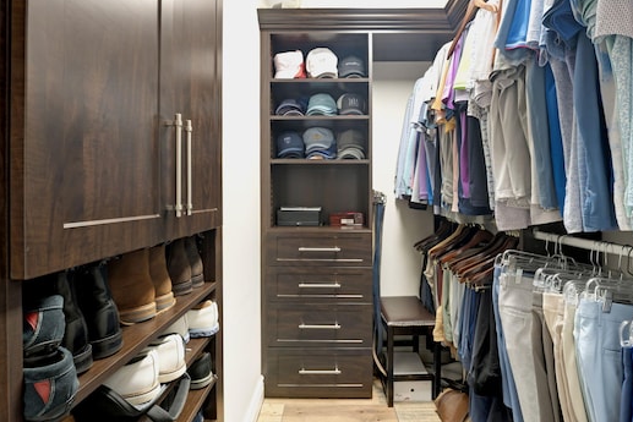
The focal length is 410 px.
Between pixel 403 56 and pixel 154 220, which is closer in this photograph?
pixel 154 220

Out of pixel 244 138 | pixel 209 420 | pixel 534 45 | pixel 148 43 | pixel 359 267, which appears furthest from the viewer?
pixel 359 267

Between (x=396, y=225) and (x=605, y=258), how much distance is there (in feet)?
4.63

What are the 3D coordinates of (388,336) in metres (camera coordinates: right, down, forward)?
(0.38, 0.65, 2.16)

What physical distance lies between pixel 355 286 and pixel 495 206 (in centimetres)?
107

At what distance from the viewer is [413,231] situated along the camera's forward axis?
8.97 ft

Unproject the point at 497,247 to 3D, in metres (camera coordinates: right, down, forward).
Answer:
(0.82, 0.17, 1.85)

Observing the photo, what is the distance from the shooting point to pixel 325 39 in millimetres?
2365

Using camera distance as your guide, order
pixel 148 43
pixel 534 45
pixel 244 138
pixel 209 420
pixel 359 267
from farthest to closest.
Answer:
pixel 359 267 > pixel 244 138 > pixel 209 420 > pixel 534 45 > pixel 148 43

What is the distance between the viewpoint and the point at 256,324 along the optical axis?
2.14 meters

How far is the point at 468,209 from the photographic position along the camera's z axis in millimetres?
1602

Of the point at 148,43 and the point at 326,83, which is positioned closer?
the point at 148,43

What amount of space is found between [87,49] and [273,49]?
6.48ft

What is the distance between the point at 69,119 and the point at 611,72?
3.22ft

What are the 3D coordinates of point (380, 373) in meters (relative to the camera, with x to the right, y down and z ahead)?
(0.37, 0.95, 2.43)

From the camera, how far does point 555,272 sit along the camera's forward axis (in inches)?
50.4

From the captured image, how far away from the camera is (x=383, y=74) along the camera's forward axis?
266 centimetres

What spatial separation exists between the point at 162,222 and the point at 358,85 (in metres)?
1.86

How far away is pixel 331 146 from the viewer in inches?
96.2

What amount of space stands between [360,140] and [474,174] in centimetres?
103

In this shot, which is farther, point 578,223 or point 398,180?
point 398,180

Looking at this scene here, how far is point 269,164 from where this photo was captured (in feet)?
7.59

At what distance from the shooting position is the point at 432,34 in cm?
220
